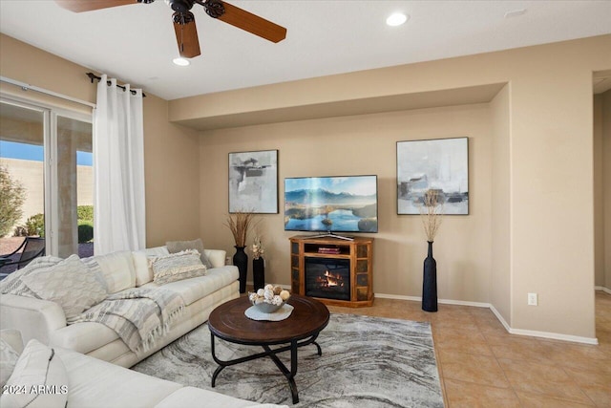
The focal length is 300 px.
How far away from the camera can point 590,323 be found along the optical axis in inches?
107

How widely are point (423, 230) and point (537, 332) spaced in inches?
59.7

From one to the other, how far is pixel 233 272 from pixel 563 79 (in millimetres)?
3975

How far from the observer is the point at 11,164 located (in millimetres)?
2799

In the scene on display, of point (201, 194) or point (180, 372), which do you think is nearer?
point (180, 372)

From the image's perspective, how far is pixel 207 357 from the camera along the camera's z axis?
2.53 metres

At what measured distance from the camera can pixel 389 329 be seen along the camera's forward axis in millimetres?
3055

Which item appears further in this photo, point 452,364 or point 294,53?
point 294,53

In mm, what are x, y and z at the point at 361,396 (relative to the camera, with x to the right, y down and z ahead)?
(375, 1289, 2016)

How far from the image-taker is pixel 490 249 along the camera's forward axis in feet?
12.1

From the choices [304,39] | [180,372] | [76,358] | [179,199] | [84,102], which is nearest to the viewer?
[76,358]

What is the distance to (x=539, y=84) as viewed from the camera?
2.85 meters

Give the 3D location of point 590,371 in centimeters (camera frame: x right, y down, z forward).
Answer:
(218, 128, 229)

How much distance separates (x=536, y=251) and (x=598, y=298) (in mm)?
1984

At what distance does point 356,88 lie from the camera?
346 centimetres

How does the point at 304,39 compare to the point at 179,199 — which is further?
the point at 179,199

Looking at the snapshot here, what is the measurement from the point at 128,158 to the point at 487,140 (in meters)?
4.39

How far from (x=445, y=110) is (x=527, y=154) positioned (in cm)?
119

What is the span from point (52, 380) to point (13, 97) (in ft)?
9.35

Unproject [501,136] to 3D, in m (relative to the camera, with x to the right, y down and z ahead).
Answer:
(2.11, -0.73, 3.23)

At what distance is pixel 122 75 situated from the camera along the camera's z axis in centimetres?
352

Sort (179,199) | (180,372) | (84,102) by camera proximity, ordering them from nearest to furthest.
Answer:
1. (180,372)
2. (84,102)
3. (179,199)

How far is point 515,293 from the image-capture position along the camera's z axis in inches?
116
